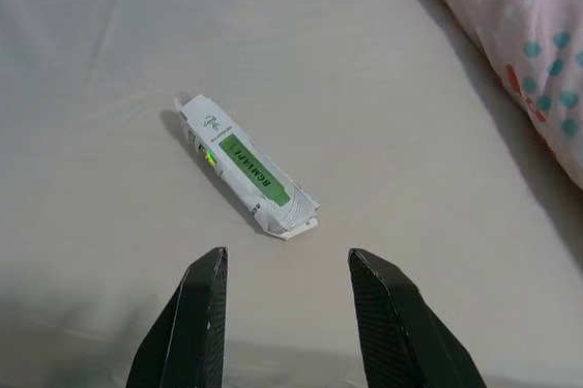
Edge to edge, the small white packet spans 3.8 cm.
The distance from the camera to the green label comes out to 34.3 cm.
